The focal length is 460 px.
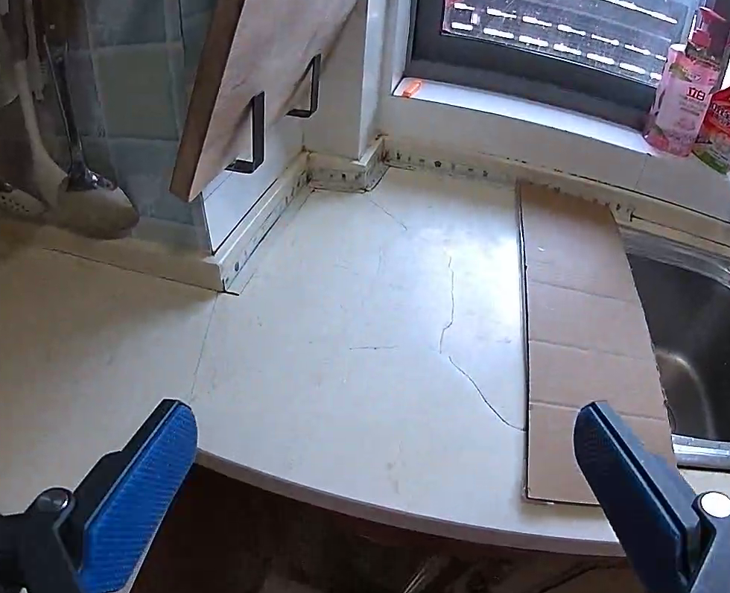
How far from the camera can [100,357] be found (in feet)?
1.386

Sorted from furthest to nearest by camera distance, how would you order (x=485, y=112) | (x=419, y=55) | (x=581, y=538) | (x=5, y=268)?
(x=419, y=55) > (x=485, y=112) > (x=5, y=268) > (x=581, y=538)

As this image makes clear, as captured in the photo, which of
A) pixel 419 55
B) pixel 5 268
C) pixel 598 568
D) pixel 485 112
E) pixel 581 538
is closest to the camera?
pixel 581 538

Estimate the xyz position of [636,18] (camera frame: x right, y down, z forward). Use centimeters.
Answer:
(48.0, -48.9, 60.3)

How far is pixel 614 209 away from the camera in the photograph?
0.673 m

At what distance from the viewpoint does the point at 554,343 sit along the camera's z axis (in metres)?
0.459

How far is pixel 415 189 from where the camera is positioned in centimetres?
67.3

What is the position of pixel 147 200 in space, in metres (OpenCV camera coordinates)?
(-0.234, -0.100, 0.450)

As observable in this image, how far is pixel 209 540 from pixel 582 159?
77.7cm

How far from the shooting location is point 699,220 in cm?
63.8

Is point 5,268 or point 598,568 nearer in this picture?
point 598,568

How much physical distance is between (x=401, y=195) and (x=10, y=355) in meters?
0.564

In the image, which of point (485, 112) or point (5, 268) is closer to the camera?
point (5, 268)

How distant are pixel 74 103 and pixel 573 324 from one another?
0.589 m

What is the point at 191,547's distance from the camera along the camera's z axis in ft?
1.508

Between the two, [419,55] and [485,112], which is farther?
[419,55]

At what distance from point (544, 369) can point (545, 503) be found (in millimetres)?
142

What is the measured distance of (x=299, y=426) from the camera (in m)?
0.389

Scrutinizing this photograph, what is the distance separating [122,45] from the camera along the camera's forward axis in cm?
32.9

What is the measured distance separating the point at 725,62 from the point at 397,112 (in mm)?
586

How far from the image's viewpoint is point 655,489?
0.070 meters

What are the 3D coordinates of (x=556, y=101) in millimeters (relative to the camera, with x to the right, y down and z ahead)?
(332, -336, 702)

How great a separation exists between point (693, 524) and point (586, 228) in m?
0.638
